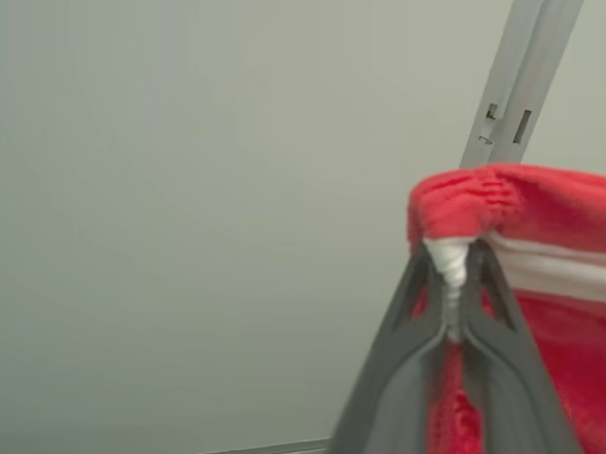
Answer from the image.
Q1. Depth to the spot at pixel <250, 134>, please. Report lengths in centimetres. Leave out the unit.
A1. 42.4

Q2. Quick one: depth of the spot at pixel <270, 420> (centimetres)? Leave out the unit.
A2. 57.9

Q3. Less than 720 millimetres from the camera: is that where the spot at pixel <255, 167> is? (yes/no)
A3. Yes

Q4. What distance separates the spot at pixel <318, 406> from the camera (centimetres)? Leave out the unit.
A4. 58.3

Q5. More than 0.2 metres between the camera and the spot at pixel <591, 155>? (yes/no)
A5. Yes

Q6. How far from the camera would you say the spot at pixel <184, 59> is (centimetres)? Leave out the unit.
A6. 39.2

